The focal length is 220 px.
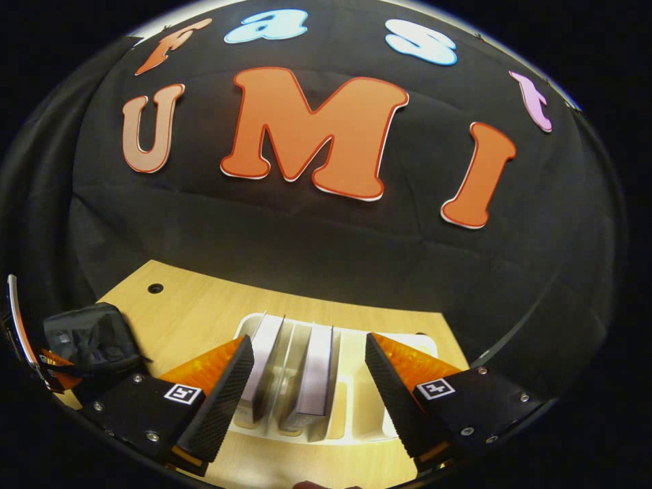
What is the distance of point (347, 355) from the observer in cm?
36.8

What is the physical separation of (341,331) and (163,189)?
0.628 meters

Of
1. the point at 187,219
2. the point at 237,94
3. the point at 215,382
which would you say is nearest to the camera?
the point at 215,382

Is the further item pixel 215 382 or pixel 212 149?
pixel 212 149

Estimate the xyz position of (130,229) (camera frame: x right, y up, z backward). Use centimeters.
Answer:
(-73.2, 7.4, -57.4)

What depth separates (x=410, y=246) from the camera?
516mm

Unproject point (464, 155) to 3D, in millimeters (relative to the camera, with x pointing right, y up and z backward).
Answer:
(311, 221, -371)

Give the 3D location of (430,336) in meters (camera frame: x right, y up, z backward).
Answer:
(0.320, -0.305, -0.547)

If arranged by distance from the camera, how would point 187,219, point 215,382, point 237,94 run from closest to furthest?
point 215,382 → point 237,94 → point 187,219

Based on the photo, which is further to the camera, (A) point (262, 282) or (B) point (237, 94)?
(A) point (262, 282)

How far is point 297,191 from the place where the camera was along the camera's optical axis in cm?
47.1

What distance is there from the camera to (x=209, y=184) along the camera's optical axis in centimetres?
48.0

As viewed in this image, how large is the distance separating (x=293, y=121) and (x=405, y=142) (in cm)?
23.3

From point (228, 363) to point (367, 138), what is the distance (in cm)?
45.0

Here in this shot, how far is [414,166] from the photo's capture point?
0.406 m

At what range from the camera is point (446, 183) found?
41.4cm

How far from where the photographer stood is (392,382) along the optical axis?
0.085 metres

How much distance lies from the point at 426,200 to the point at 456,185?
8.8 centimetres

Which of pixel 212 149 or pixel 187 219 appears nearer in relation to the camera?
pixel 212 149

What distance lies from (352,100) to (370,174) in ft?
0.597

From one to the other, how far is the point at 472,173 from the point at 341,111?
320 millimetres

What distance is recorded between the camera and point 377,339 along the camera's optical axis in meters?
0.136

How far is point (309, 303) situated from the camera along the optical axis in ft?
2.042
